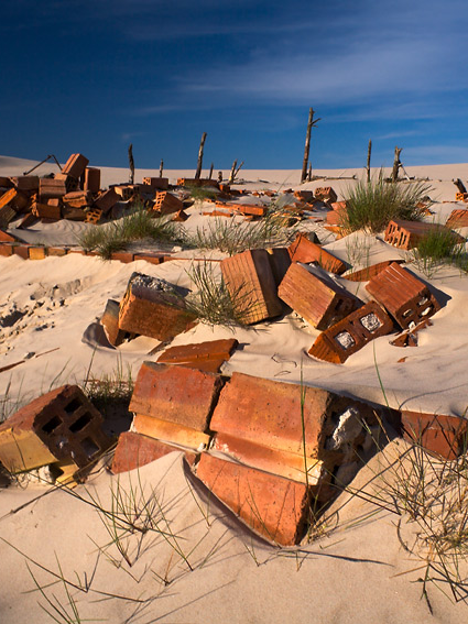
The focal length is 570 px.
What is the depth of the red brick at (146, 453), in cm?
234.8
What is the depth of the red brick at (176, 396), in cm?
238.5
